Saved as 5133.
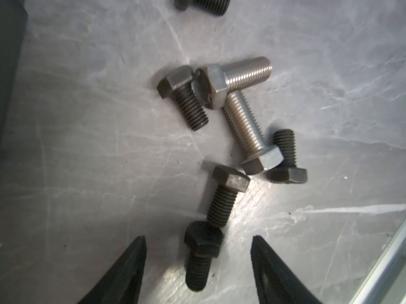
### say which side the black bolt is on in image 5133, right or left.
right

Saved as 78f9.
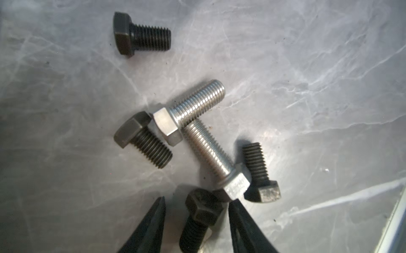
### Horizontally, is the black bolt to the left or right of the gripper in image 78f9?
left

